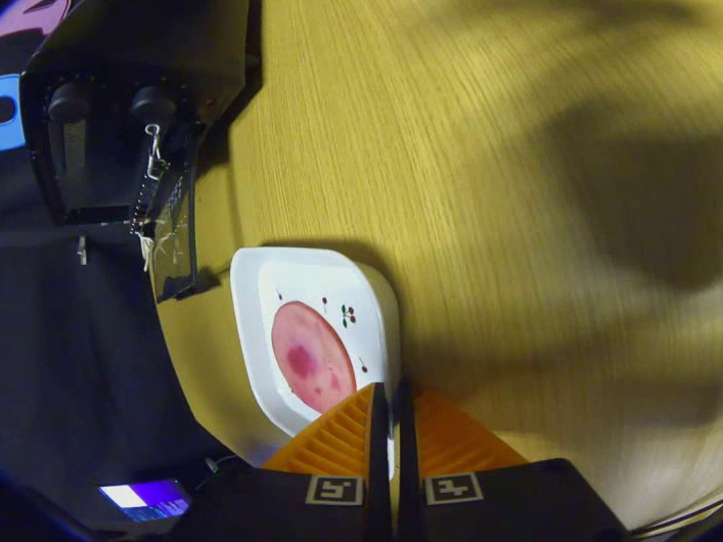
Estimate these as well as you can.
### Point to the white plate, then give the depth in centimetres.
(264, 353), 24.2 cm

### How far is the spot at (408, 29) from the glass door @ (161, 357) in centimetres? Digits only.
Not in this picture

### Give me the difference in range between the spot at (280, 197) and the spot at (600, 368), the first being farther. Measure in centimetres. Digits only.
11.0

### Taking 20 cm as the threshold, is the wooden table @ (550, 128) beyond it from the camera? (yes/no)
No

